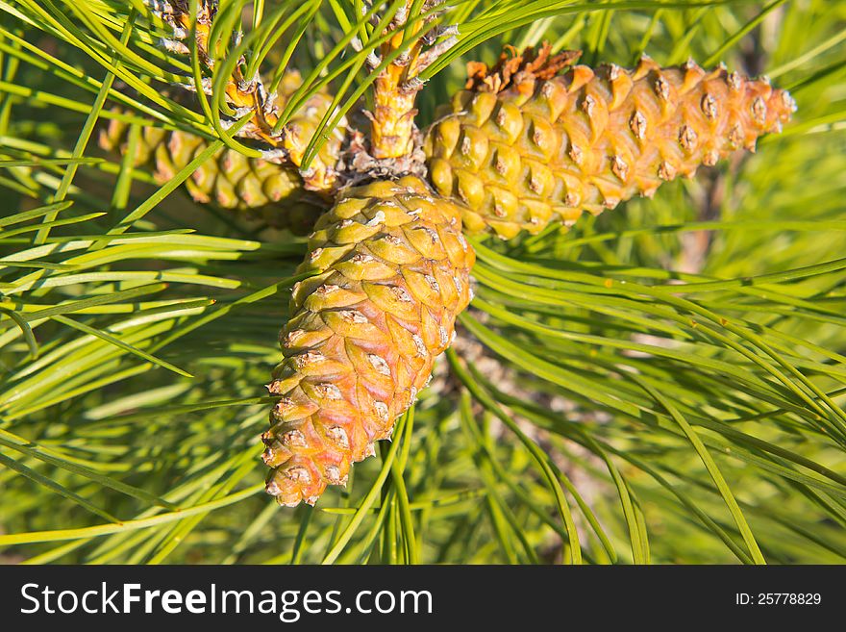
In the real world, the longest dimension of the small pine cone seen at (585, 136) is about 8.5 centimetres.
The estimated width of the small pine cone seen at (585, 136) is 3.7 centimetres.
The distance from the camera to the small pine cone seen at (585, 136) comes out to 23.2 centimetres.
